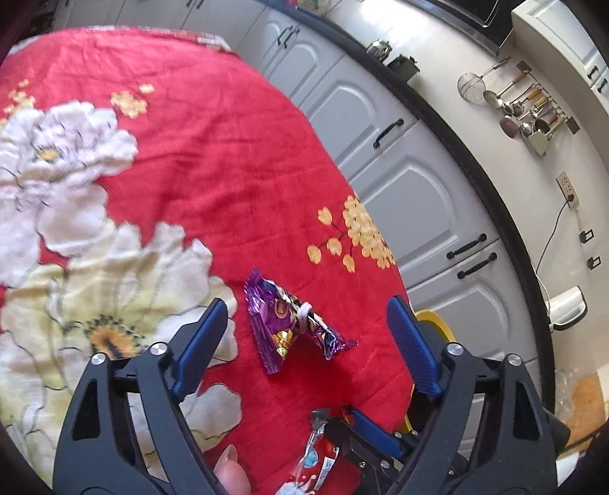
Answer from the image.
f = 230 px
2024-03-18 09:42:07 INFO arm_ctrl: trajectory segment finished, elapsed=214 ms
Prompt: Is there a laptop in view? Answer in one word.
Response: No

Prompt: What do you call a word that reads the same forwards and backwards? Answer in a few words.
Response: A palindrome

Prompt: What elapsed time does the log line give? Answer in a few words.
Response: 214 ms

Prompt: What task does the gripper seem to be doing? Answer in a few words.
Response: Picking up a wrapped item

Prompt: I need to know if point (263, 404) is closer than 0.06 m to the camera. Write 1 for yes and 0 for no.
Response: 0

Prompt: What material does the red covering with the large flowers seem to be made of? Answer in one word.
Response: Fabric

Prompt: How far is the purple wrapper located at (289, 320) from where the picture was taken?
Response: The purple wrapper located at (289, 320) has a depth from the camera of 0.134 m.

